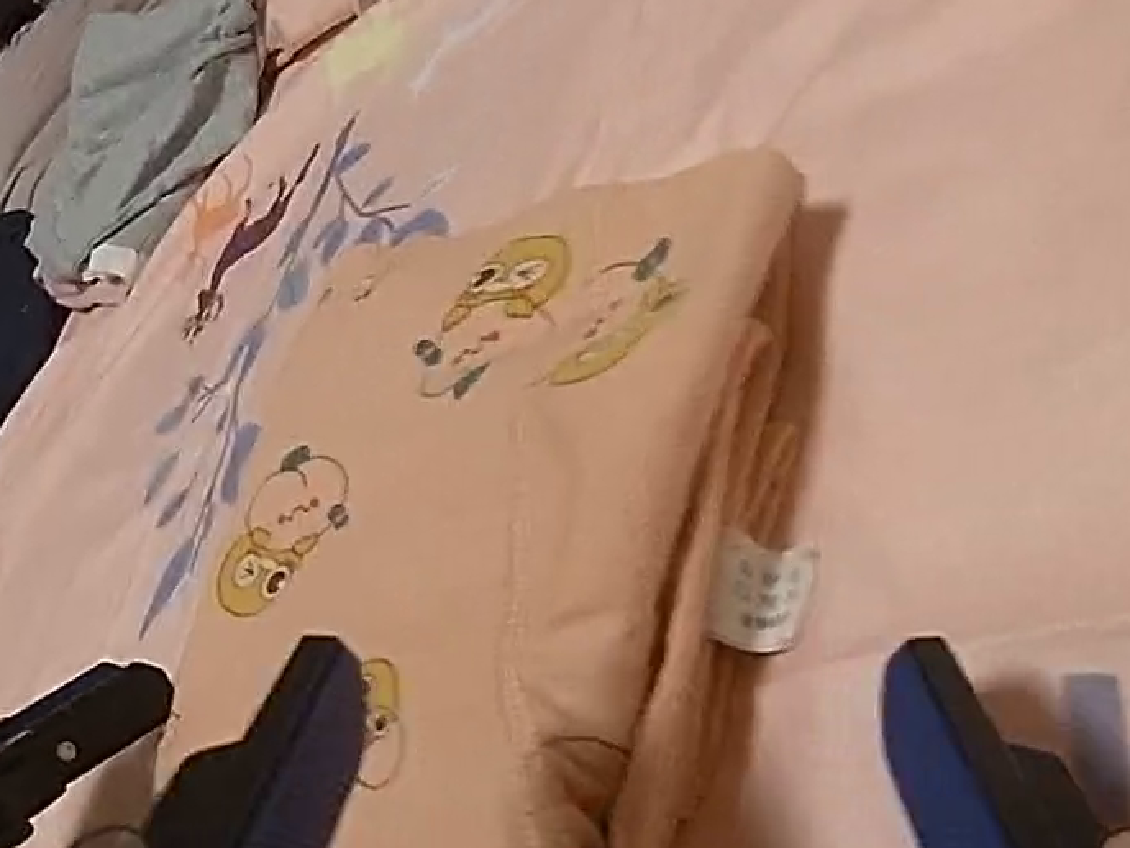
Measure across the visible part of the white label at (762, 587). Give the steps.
Actual size ≈ 1.9 cm
Edge pixels: (748, 652), (771, 549)
Size in pixels = √((771 − 748)² + (652 − 549)²) = 106 px
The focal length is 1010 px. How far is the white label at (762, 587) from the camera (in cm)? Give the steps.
Depth = focal length × actual size / size in pixels = 1010 × 1.9 / 106 = 18.1 cm
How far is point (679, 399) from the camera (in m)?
0.178
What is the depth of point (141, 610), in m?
0.363
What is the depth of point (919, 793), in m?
0.102
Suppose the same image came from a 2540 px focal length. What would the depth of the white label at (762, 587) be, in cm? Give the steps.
Depth = focal length × actual size / size in pixels = 2540 × 1.9 / 106 = 45.5 cm
